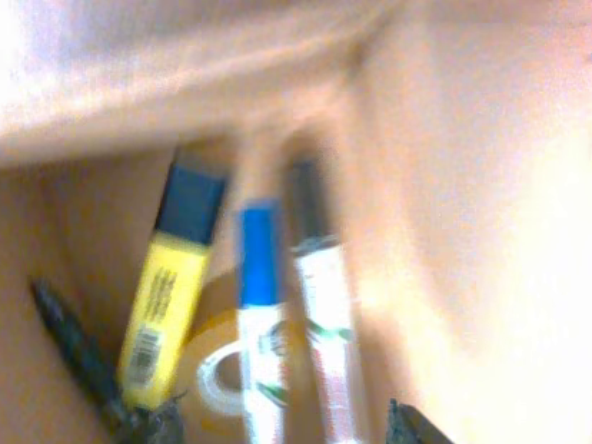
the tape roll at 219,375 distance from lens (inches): 8.4
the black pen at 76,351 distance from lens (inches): 7.5
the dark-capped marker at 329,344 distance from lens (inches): 8.2
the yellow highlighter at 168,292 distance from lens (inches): 7.8
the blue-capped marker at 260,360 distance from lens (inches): 7.6
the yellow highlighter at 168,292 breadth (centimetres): 2.6
